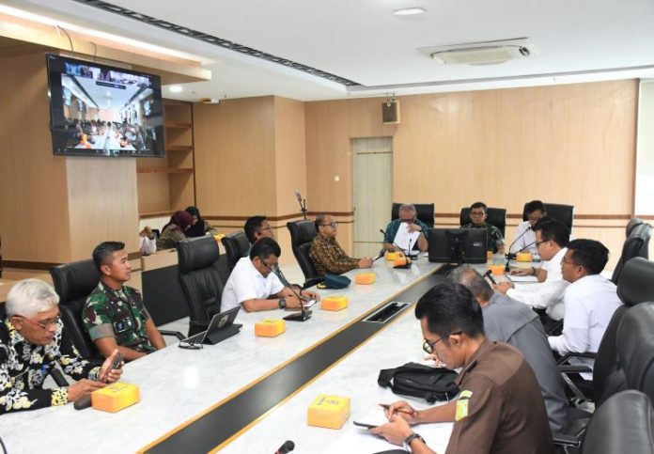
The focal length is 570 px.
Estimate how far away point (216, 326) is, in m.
2.832
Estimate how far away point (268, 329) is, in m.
2.863
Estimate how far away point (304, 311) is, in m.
3.184
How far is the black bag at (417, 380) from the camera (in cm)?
210.2
